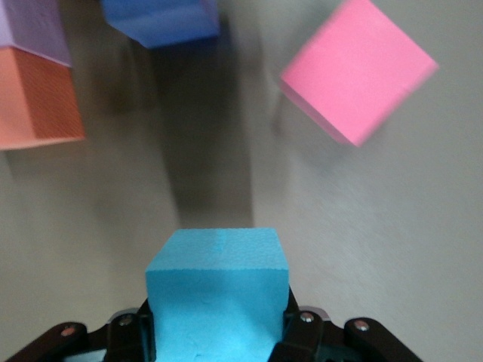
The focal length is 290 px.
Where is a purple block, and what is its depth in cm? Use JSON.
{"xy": [31, 24], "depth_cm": 19.8}
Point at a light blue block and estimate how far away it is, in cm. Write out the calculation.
Position in the image: (216, 282)
Endpoints: (148, 295), (287, 295)
Size in the image = 287 - 148 = 139 px
Real size ≈ 5.8 cm
Distance from the camera = focal length × real size / size in the image = 290 × 5.8 / 139 = 12.1 cm
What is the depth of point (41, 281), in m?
0.281
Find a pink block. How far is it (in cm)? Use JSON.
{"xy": [359, 67], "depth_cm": 16.0}
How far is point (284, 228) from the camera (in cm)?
24.4
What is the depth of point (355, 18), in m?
0.156
